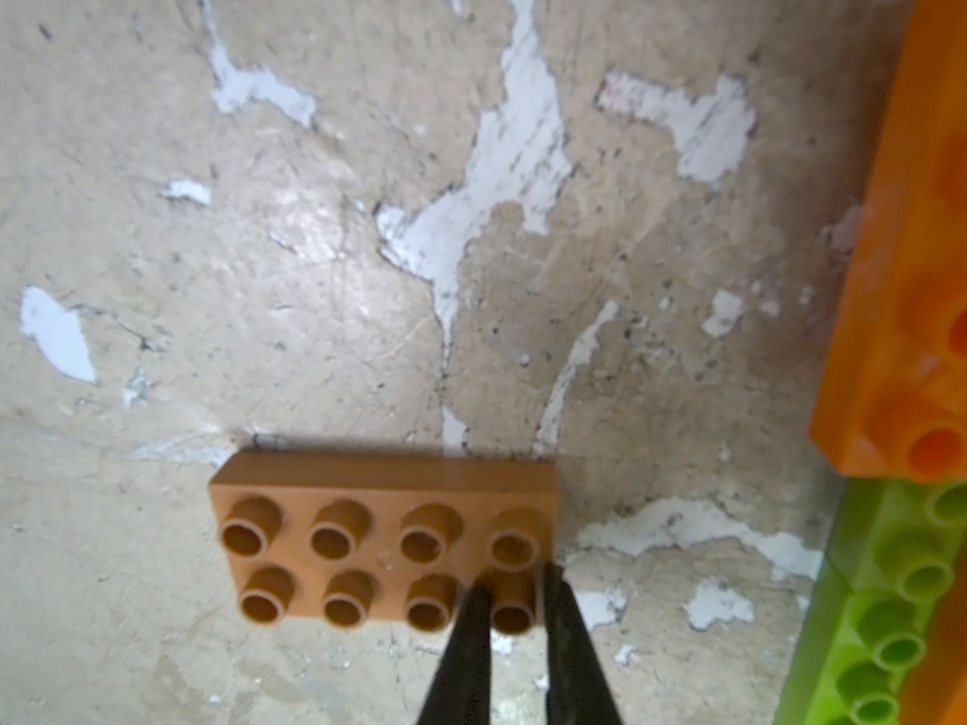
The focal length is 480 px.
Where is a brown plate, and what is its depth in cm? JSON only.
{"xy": [383, 541], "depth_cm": 9.1}
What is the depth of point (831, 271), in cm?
7.9
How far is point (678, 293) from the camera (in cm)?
8.1
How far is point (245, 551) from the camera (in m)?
0.09
